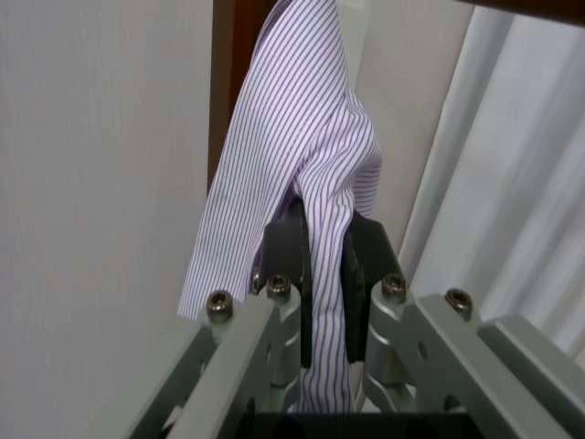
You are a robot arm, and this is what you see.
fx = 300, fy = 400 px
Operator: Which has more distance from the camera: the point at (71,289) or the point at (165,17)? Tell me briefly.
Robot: Looks like the point at (71,289).
